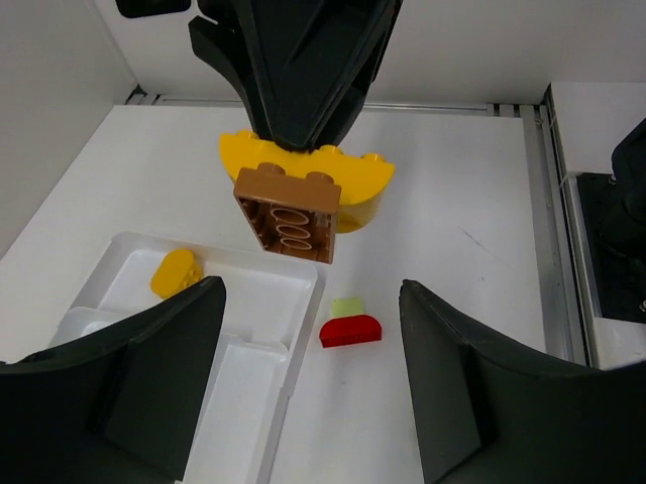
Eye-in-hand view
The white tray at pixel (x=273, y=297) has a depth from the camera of 0.46 metres.
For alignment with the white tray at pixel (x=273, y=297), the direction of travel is left.
